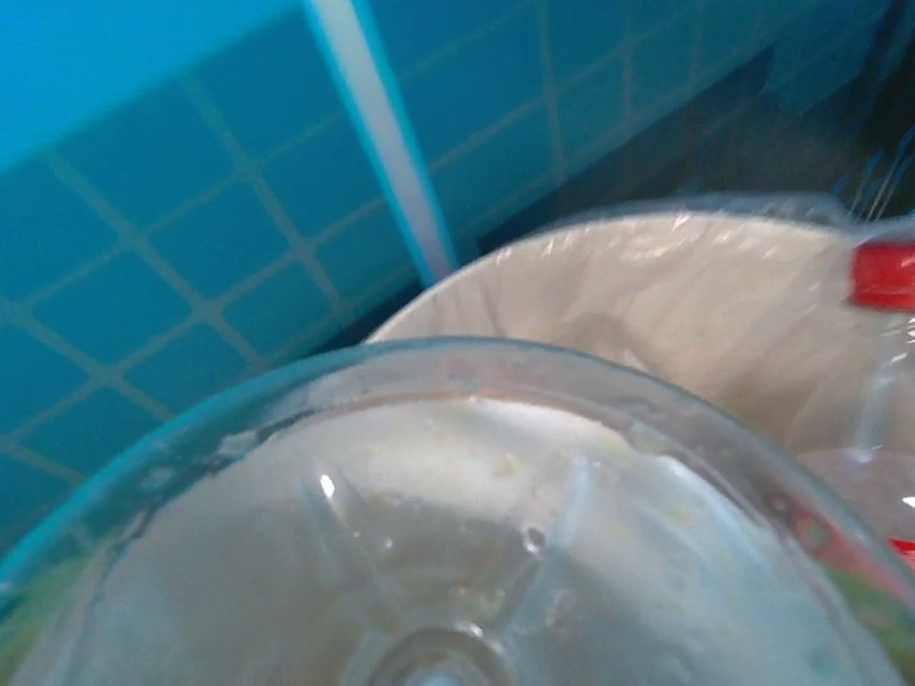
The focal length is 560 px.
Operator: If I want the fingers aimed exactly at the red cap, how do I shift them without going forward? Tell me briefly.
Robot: Needs 12 centimeters right and 2 centimeters up to point at the red cap.
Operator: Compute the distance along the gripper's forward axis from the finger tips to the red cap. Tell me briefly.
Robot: Looks like 9 centimeters.
